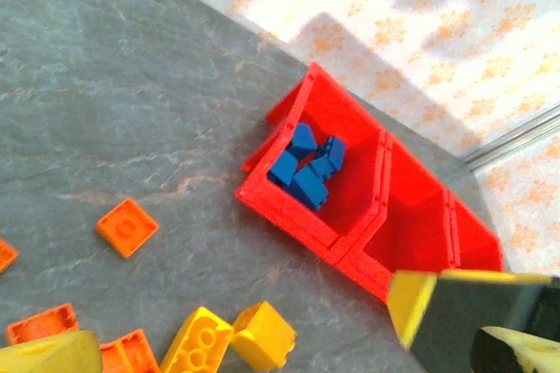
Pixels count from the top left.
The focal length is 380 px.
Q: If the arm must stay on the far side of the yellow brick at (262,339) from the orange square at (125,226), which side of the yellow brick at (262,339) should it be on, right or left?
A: Right
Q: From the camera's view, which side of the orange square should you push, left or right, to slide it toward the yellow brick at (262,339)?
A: Left
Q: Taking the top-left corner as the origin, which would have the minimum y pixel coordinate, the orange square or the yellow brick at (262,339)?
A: The orange square
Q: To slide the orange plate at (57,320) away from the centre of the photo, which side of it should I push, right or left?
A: Right
